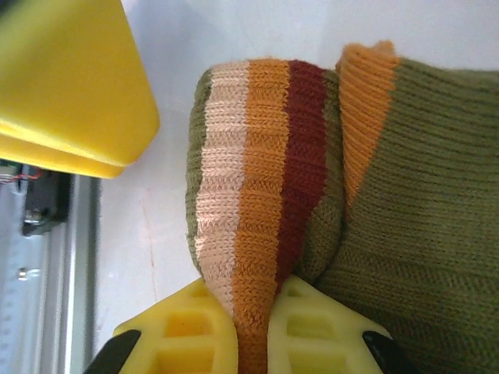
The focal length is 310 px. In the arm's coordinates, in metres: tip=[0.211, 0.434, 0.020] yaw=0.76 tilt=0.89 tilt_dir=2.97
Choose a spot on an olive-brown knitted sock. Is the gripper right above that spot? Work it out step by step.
Olive-brown knitted sock: pixel (256, 195)
Spot straight below the gripper: (275, 292)
Error right in the image ~ 0.017 m (as if seen from straight overhead; perspective puts the point's pixel left of the landing spot)
Error up in the image ~ 0.027 m
Image right, in the arm's axes = (cos(yaw), sin(yaw)) = (cos(0.76), sin(0.76)) = (0.725, 0.689)
Image up, in the arm's axes = (-sin(yaw), cos(yaw)) = (-0.689, 0.725)
Move = error right * image right + error up * image up = 0.017 * (0.725, 0.689) + 0.027 * (-0.689, 0.725) = (-0.006, 0.031) m
Target = tip + move = (0.211, 0.434) + (-0.006, 0.031) = (0.205, 0.465) m
Length of the move = sqrt((-0.006)**2 + 0.031**2) = 0.032 m
Lined up (within 0.02 m)? 0.032 >= 0.02, so no
